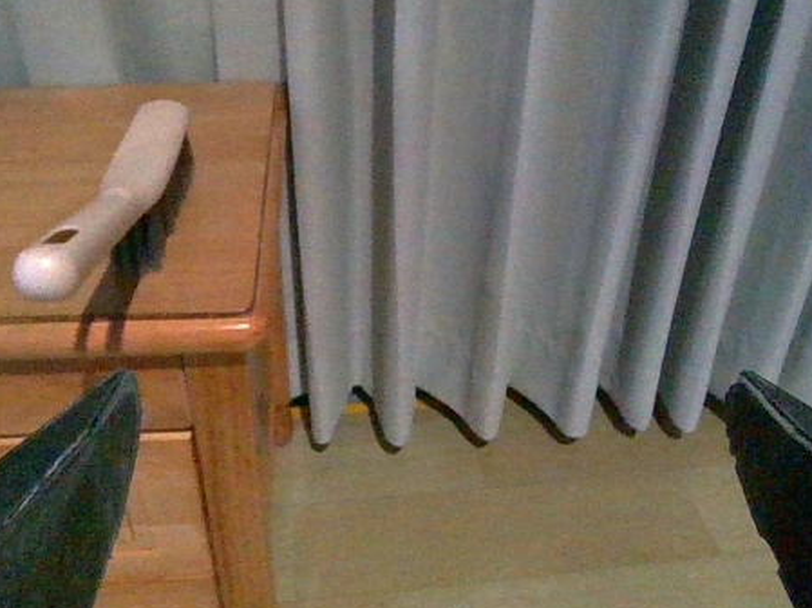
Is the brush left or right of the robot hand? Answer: left
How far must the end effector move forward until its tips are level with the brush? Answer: 26.3 cm
